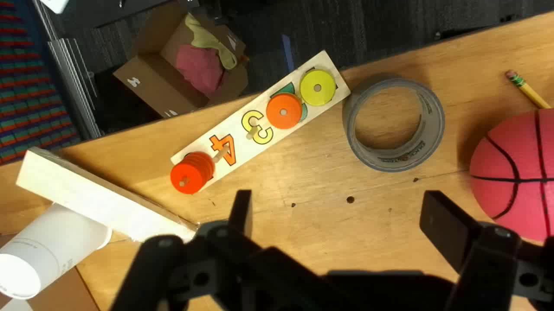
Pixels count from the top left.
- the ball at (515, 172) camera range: 10 inches
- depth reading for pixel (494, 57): 12 inches
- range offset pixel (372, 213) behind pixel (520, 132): 4 inches
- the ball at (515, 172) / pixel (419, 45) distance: 39 inches
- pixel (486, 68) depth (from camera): 13 inches
